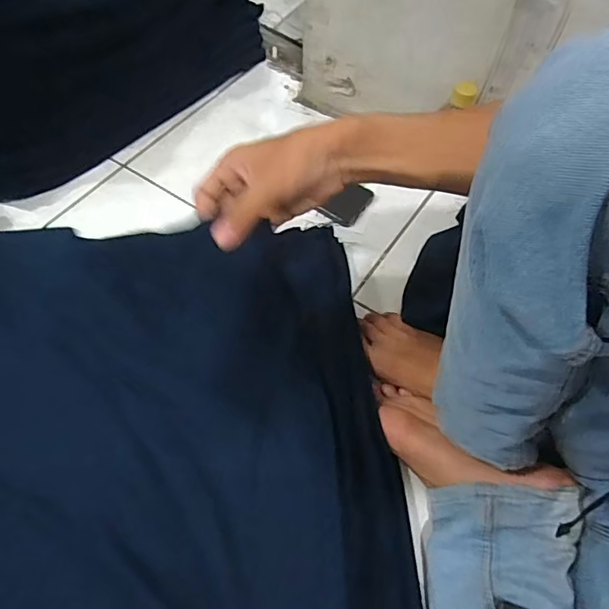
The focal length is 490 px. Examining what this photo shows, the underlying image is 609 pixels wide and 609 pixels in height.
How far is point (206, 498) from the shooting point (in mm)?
439

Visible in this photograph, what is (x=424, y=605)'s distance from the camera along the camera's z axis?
0.440m

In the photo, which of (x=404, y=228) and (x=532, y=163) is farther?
(x=404, y=228)

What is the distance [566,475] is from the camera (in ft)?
1.457

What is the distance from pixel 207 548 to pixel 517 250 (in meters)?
0.353

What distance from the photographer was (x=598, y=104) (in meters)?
0.185

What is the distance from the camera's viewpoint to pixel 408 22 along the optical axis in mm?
646

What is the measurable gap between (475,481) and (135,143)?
2.186ft

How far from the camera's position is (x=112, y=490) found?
44.8cm

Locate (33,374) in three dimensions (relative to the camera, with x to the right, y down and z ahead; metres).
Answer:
(-0.284, 0.073, 0.500)

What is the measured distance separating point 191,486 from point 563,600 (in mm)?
330

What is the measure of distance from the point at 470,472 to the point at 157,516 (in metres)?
0.292

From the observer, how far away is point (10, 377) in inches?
19.47

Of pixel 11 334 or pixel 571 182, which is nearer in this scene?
pixel 571 182

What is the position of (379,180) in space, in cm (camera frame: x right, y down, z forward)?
(6.3, -10.5, 41.9)

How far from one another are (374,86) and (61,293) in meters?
0.534

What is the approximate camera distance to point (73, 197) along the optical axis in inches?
27.10

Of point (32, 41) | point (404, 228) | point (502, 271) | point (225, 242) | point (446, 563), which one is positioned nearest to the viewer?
point (502, 271)

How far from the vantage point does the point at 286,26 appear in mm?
1125

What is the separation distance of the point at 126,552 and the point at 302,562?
0.500 ft

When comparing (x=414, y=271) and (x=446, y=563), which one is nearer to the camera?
(x=446, y=563)

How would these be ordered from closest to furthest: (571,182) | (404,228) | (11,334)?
1. (571,182)
2. (11,334)
3. (404,228)

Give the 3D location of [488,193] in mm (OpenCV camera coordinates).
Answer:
(85, -51, 229)
